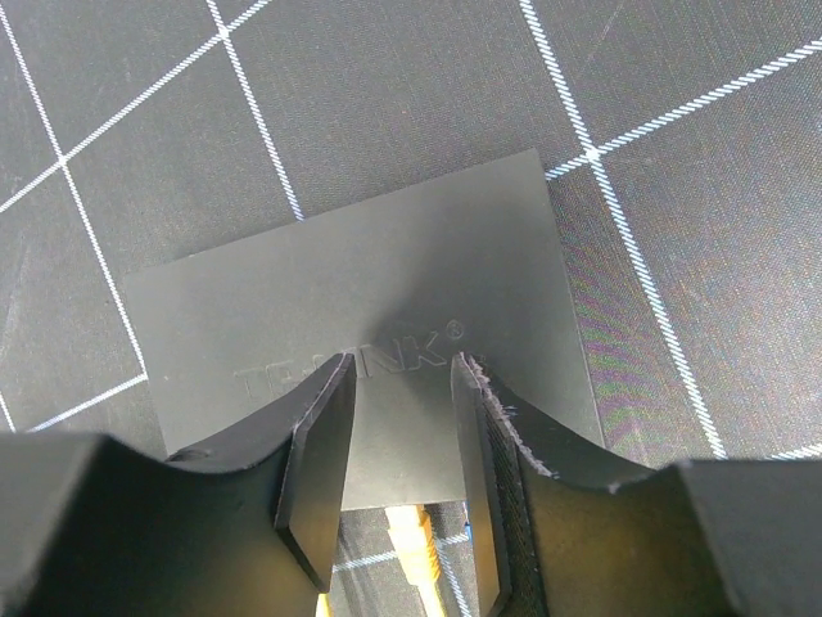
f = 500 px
Query: Distance of the yellow connector at 409,532 from the lens?
[A] 17.9 cm
[B] 37.4 cm
[C] 8.6 cm
[D] 4.1 cm
Result: A
